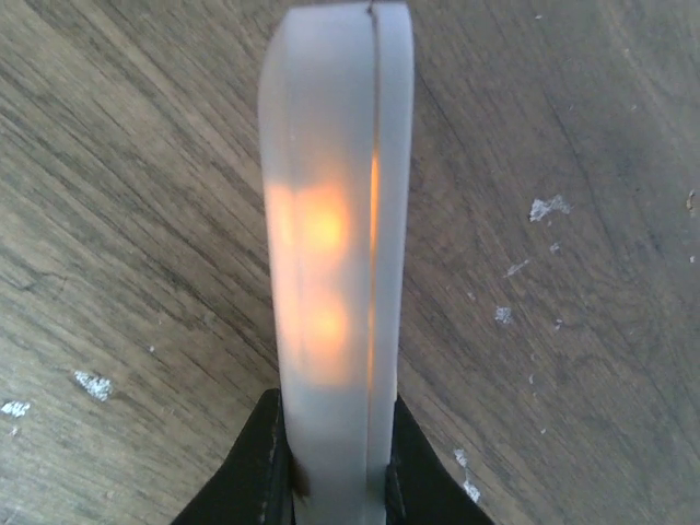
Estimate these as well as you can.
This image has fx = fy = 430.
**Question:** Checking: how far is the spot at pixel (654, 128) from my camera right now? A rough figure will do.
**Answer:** 19 centimeters

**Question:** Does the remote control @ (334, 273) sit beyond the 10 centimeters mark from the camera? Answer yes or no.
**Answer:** No

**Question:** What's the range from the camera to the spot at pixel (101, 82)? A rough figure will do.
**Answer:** 10 centimeters

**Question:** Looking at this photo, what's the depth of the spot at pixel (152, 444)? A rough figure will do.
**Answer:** 11 centimeters

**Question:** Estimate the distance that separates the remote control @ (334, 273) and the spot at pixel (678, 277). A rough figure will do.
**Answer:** 23 centimeters

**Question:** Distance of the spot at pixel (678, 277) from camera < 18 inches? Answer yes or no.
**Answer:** Yes

